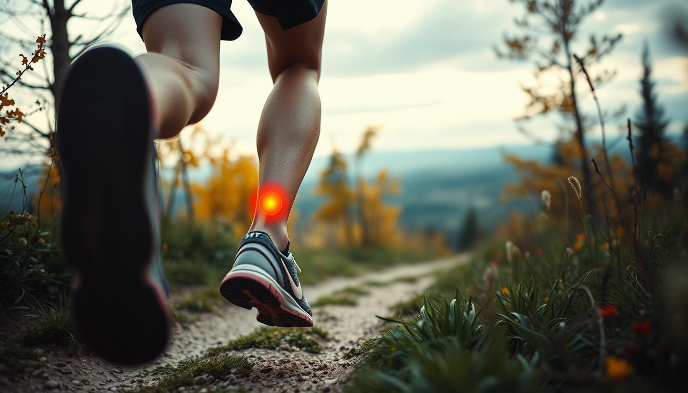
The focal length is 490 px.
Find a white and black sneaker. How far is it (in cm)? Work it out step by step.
Position in the image: (267, 283)
Edge pixels: (239, 244), (299, 326)
Size in the image = sqrt((299 - 239)^2 + (326 - 244)^2) = 102 px
Physical size: about 18.0 cm
Depth = focal length * physical size / size in the image = 490 * 18.0 / 102 = 86.5 cm
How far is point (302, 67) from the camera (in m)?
1.091
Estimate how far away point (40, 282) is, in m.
1.230
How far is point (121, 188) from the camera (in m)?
0.685
